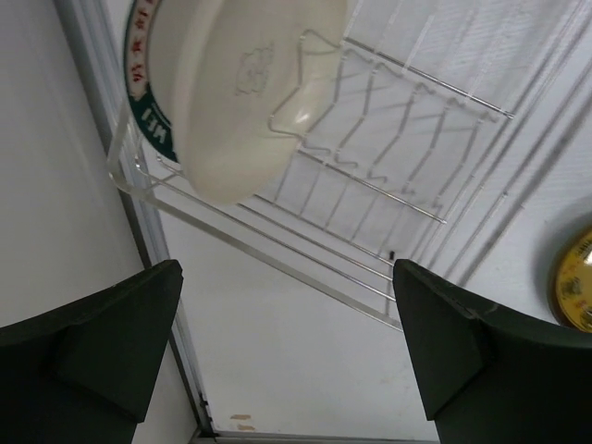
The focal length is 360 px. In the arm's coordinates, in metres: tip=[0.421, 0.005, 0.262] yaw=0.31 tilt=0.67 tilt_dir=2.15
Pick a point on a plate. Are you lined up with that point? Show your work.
Plate: pixel (223, 157)
Going straight down, the gripper lands at: (341, 187)
Error right in the image ≈ -0.073 m
Error up in the image ≈ 0.037 m
Image right, in the arm's axes = (cos(yaw), sin(yaw)) = (cos(0.31), sin(0.31)) = (0.952, 0.305)
Image up, in the arm's axes = (-sin(yaw), cos(yaw)) = (-0.305, 0.952)
Move = error right * image right + error up * image up = -0.073 * (0.952, 0.305) + 0.037 * (-0.305, 0.952) = (-0.081, 0.013) m
Target = tip + move = (0.421, 0.005) + (-0.081, 0.013) = (0.340, 0.018) m
Length of the move = sqrt((-0.081)^2 + 0.013^2) = 0.082 m
Lined up (within 0.02 m)? 0.082 >= 0.02, so no
